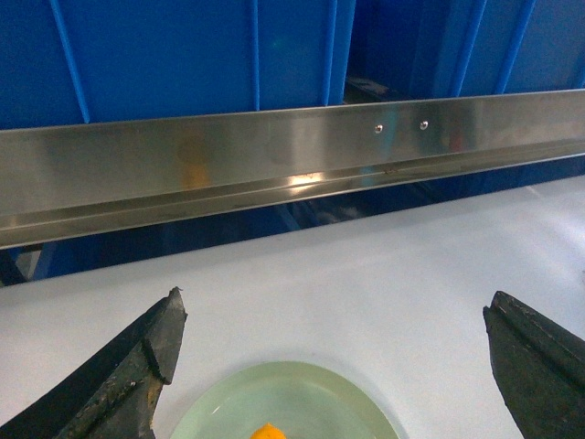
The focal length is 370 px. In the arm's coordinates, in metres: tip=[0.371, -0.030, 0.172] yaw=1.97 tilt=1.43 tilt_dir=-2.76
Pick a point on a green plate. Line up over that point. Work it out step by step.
Green plate: pixel (305, 400)
Spot straight below the gripper: below the image
Gap right in the image: about 0.012 m
Gap up in the image: about 0.085 m
Image right, in the arm's axes = (cos(yaw), sin(yaw)) = (cos(1.97), sin(1.97)) = (-0.389, 0.921)
Image up, in the arm's axes = (-sin(yaw), cos(yaw)) = (-0.921, -0.389)
Move = gap right * image right + gap up * image up = 0.012 * (-0.389, 0.921) + 0.085 * (-0.921, -0.389) = (-0.083, -0.022) m
Goal = tip + move = (0.371, -0.030) + (-0.083, -0.022) = (0.288, -0.052) m
Length of the move = sqrt((-0.083)^2 + (-0.022)^2) = 0.086 m
Lined up to begin with (within 0.02 m)? 0.086 >= 0.02, so no
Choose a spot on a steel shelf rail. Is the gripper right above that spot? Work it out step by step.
Steel shelf rail: pixel (76, 180)
Spot straight below the gripper: below the image
Gap right in the image: about -0.182 m
Gap up in the image: about 0.195 m
Image right, in the arm's axes = (cos(yaw), sin(yaw)) = (cos(1.97), sin(1.97)) = (-0.389, 0.921)
Image up, in the arm's axes = (-sin(yaw), cos(yaw)) = (-0.921, -0.389)
Move = gap right * image right + gap up * image up = -0.182 * (-0.389, 0.921) + 0.195 * (-0.921, -0.389) = (-0.109, -0.243) m
Goal = tip + move = (0.371, -0.030) + (-0.109, -0.243) = (0.262, -0.273) m
Length of the move = sqrt((-0.109)^2 + (-0.243)^2) = 0.266 m
Lined up (within 0.02 m)? 0.266 >= 0.02, so no
